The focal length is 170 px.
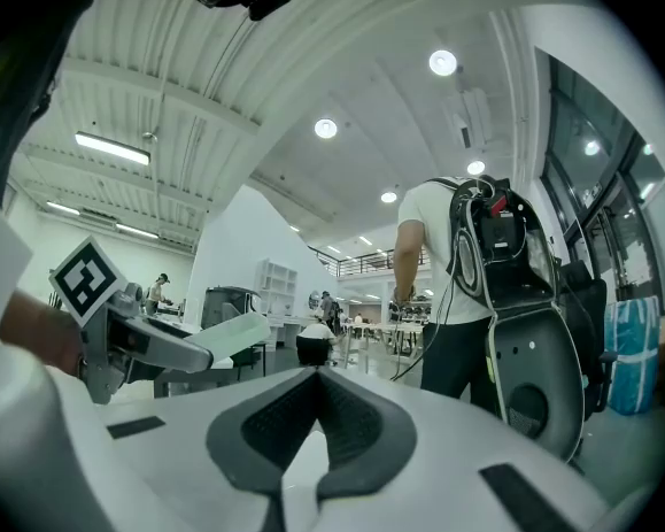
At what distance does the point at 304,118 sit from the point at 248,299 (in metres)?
4.108

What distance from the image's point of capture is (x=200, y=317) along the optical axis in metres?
1.876

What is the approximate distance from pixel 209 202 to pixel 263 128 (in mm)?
1903

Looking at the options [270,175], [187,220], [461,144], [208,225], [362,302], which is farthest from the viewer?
[362,302]

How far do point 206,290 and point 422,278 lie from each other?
5.442 meters

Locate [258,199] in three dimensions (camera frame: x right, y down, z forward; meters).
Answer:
(-1.545, -1.442, 3.423)

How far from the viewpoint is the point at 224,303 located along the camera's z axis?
1637 millimetres

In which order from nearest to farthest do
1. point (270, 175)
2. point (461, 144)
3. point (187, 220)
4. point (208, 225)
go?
point (208, 225) < point (187, 220) < point (461, 144) < point (270, 175)

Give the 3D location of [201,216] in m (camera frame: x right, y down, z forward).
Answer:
(-2.531, -1.011, 2.841)

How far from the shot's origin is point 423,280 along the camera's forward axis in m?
5.077

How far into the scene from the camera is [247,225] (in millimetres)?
3119

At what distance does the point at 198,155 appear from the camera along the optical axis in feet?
5.264

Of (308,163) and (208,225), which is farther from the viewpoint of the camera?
(308,163)

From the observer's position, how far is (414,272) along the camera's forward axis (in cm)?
62.0

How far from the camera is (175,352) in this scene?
0.114 metres

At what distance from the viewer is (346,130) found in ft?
12.382

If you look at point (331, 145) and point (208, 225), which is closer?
point (208, 225)

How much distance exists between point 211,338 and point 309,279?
4.169 metres

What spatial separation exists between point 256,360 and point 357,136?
522.6 centimetres

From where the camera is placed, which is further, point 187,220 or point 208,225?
point 187,220

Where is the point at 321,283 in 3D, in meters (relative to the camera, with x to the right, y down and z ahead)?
(-0.309, 0.467, 4.662)

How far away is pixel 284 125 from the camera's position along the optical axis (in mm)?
1235

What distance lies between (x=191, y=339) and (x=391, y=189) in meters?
6.362
